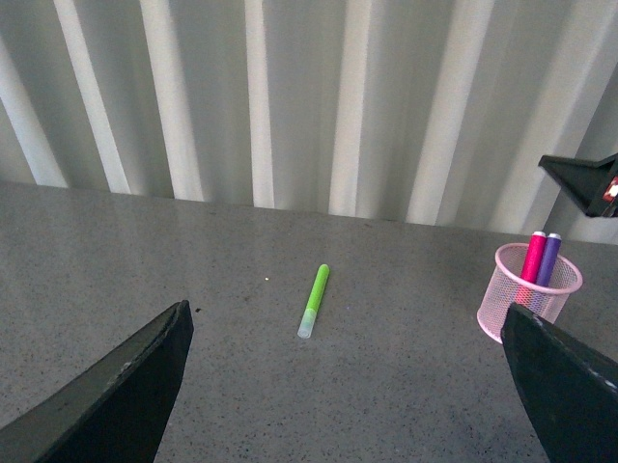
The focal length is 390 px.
Does reaching the cup mean moving the hand left or right?
=> right
is the purple pen more right than the gripper fingers
True or false?
=> true
What's the depth to the cup (cm)?
=> around 41.0 cm
How far forward is the purple pen, measured from the fingertips along where the gripper points (cm)?
=> around 26.2 cm
